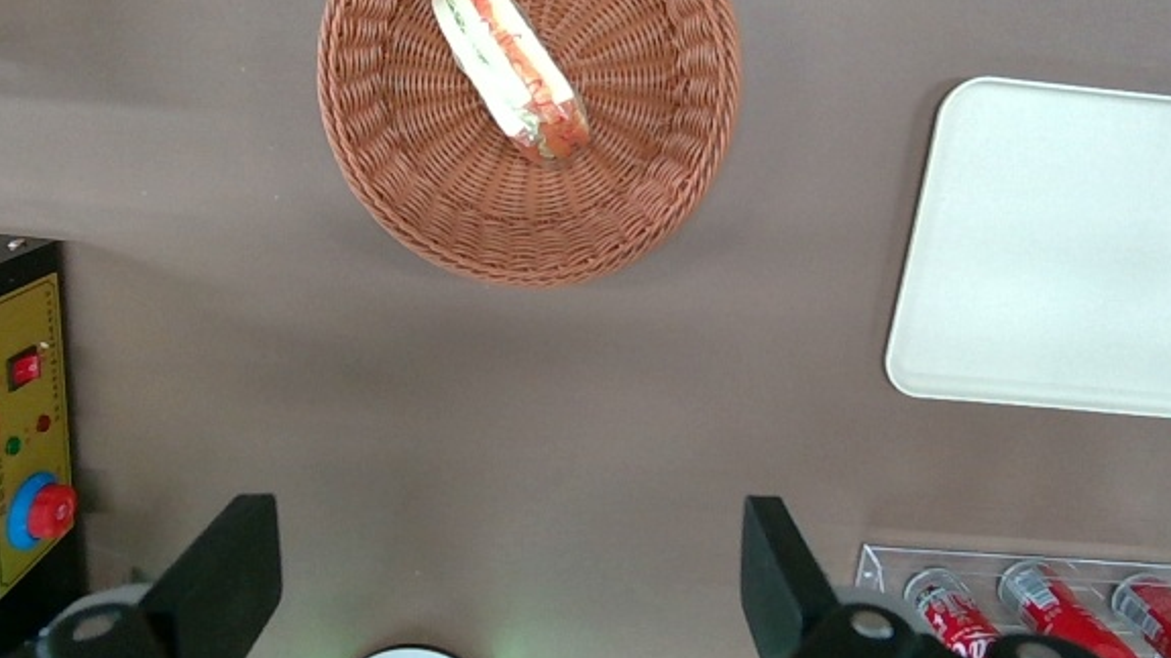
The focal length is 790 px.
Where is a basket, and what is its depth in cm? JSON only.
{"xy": [389, 163], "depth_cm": 59.0}
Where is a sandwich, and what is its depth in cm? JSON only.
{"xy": [508, 62], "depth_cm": 50.2}
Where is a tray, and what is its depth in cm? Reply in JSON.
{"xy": [1072, 247], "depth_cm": 64.0}
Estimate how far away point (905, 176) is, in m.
0.63
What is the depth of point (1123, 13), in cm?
59.7
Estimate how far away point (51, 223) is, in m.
0.63
